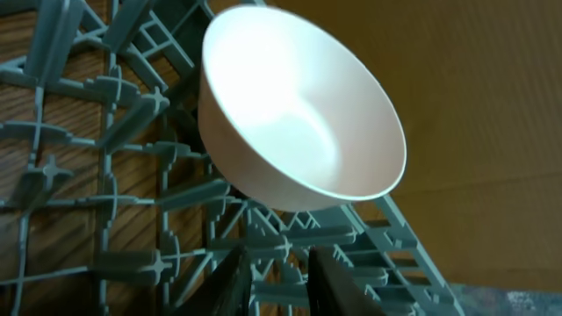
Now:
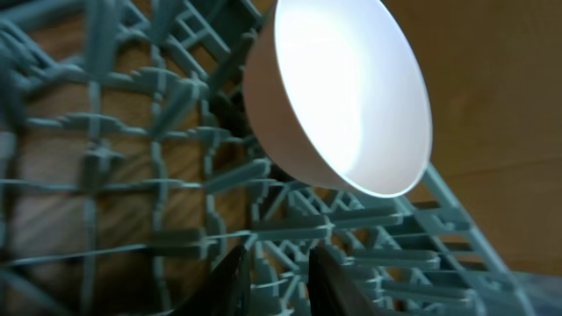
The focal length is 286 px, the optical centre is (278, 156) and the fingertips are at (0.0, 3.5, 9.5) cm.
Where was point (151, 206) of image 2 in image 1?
[98, 224]
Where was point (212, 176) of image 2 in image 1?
[170, 192]
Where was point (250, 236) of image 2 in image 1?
[206, 255]
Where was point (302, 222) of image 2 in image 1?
[260, 241]
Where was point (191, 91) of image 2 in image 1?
[153, 107]
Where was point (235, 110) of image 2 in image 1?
[196, 124]
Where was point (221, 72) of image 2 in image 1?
[183, 86]
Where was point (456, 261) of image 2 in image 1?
[402, 276]
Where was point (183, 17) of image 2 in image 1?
[146, 27]
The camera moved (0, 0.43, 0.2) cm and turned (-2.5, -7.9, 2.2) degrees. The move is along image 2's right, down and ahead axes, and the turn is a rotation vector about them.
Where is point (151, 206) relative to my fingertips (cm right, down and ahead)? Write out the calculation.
Same point in image 1: (98, 224)
Lens distortion: small
Without the rotation = (98, 224) rotated by (2.5, 7.9, -2.2) degrees = (153, 212)
Parallax in y = 212 - 206 = 6 px, too small to triangulate
Depth by eye ~ 18.3 cm
Right of the camera = (x - centre x) * depth / focal length = (151 - 278) * 18.3 / 286 = -8.1 cm
Down from the camera = (y - centre y) * depth / focal length = (206 - 156) * 18.3 / 286 = 3.2 cm
From the fingertips = (right, down, depth) - fingertips = (-8.1, 3.2, 18.3) - (0.0, 3.5, 9.5) = (-8.1, -0.3, 8.8) cm
Is that point where the fingertips would close? no
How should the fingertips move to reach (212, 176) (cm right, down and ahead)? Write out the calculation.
Same point in image 1: (170, 192)
Lens distortion: small
Without the rotation = (170, 192) rotated by (2.5, 7.9, -2.2) degrees = (215, 181)
Parallax in y = 181 - 176 = 5 px, too small to triangulate
Depth by eye ~ 20.3 cm
Right of the camera = (x - centre x) * depth / focal length = (212 - 278) * 20.3 / 286 = -4.7 cm
Down from the camera = (y - centre y) * depth / focal length = (176 - 156) * 20.3 / 286 = 1.4 cm
From the fingertips = (right, down, depth) - fingertips = (-4.7, 1.4, 20.3) - (0.0, 3.5, 9.5) = (-4.7, -2.1, 10.8) cm
Is that point where the fingertips would close? no
